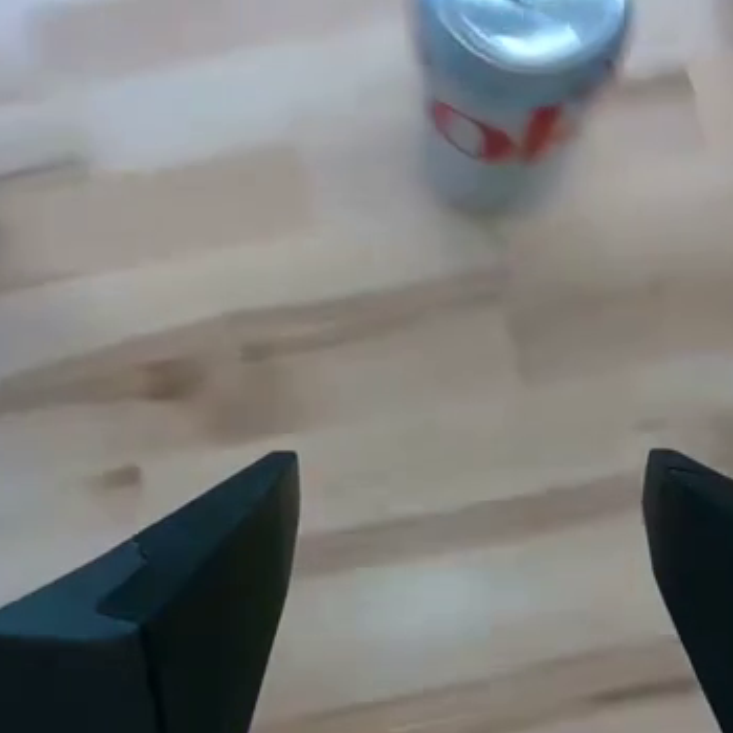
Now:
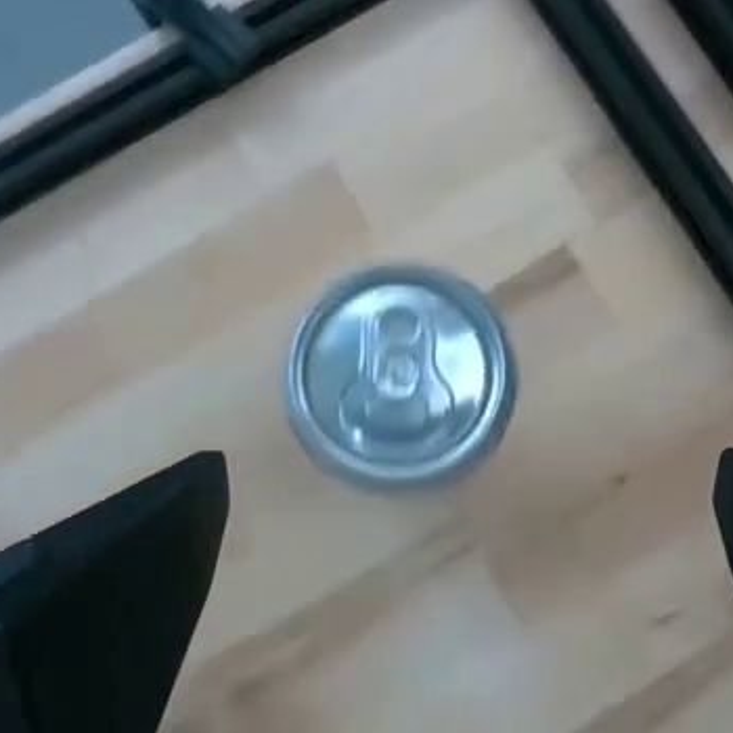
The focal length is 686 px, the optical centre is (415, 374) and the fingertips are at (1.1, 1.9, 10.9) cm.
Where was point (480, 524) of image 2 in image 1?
[515, 280]
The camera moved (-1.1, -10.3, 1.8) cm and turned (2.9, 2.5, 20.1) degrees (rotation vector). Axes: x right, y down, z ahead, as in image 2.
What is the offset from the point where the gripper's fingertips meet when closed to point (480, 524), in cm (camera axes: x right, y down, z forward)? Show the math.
Same point in image 1: (515, 280)
Lens distortion: small
With the camera's turn undone = (515, 280) rotated by (-2.9, -2.5, -20.1) degrees = (453, 292)
Shift in y = 292 - 524 = -232 px
Pixels from centre = 292 - 374 = -82 px
Depth = (focal length × move down - pixels from centre × move ahead) / shift = (686 × (-10.3) - (-82) × 1.8) / (-232) = (-7065.8 - (-147.6)) / (-232) = -6918.2 / (-232) = 29.8 cm
Right of the camera = (x - centre x) × depth / focal length = (480 - 415) × 29.8 / 686 = 2.8 cm
Down from the camera = (y - centre y) × depth / focal length = (524 - 374) × 29.8 / 686 = 6.5 cm
From the fingertips = (right, down, depth) - fingertips = (2.8, 6.5, 29.8) - (1.1, 1.9, 10.9) = (1.7, 4.6, 18.9) cm
Is that point where the fingertips would close? no
